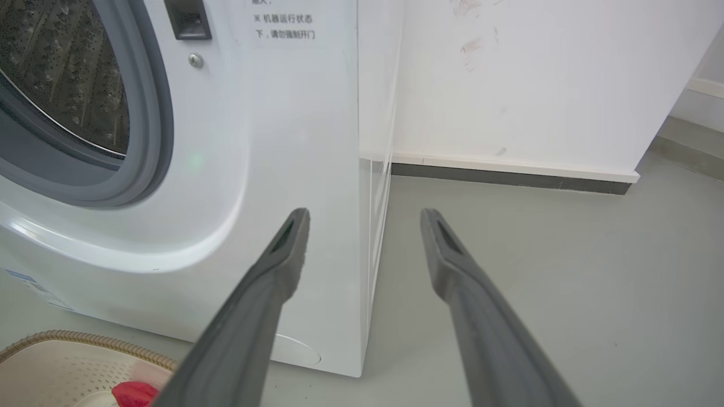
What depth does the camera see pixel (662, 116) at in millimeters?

635

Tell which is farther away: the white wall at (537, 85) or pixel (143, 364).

white wall at (537, 85)

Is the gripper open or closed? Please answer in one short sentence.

The gripper is open.

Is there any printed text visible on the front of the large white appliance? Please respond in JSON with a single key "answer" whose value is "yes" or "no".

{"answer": "yes"}

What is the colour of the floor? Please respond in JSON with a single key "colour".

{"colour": "grey"}

